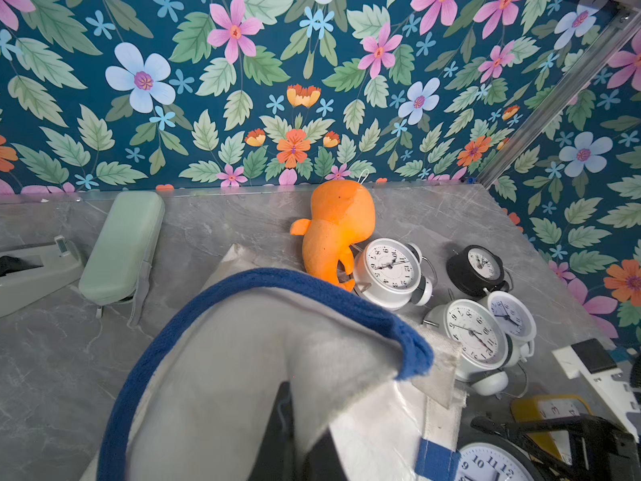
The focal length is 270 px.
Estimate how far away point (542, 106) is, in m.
0.62
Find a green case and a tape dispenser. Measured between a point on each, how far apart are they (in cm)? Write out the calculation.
Green case: pixel (122, 246), depth ≈ 38.3 cm
Tape dispenser: pixel (14, 274), depth ≈ 33.4 cm
Difference in the image plane ≈ 10.8 cm
Depth difference = 38.3 - 33.4 = 4.9 cm
Total distance = √(difference in the image plane² + depth difference²) = √(10.8² + 4.9²) = 11.9 cm
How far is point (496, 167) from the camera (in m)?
0.72
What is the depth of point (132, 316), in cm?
35.9
